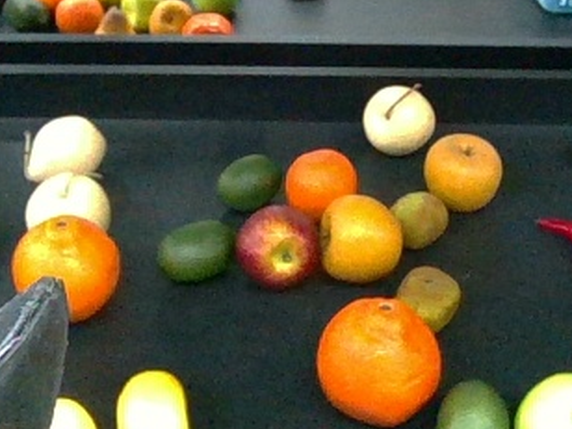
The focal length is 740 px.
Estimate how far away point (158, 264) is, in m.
0.76
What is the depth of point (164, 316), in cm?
69.6
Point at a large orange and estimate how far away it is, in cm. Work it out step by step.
Pixel: (377, 361)
Endpoints: (332, 317), (422, 406)
Size in the image = √((422 - 332)² + (406 - 317)²) = 127 px
True size ≈ 9.7 cm
Depth = focal length × true size / size in the image = 740 × 9.7 / 127 = 56.5 cm
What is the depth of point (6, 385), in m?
0.08
